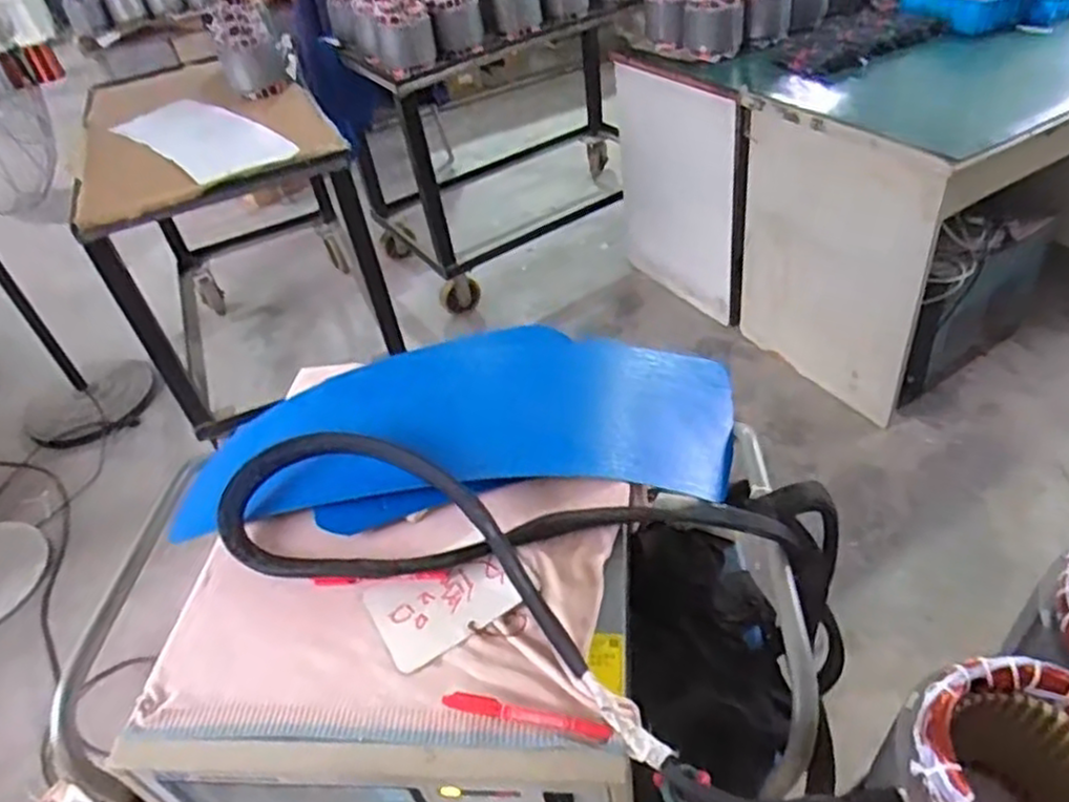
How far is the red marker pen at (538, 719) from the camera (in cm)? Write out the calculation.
Opposite edges: (442, 697), (611, 735)
Actual span parallel to the image plane ≈ 14.0 cm
Span in the image = √((611 - 442)² + (735 - 697)²) = 173 px
Focal length ≈ 740 px
Distance = focal length × actual span / span in the image = 740 × 14.0 / 173 = 59.9 cm
